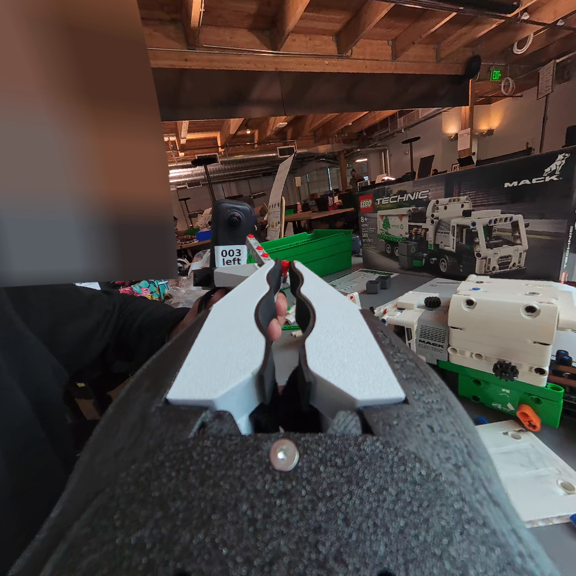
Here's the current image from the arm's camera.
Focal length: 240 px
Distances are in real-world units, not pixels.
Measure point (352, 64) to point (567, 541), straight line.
572.8 centimeters.
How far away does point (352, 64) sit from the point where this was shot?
414.6 centimeters.
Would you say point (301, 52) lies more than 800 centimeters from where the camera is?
No.
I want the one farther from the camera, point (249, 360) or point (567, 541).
Point (567, 541).
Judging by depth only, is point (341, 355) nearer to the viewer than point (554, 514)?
Yes.
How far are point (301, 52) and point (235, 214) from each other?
501.9 centimeters.
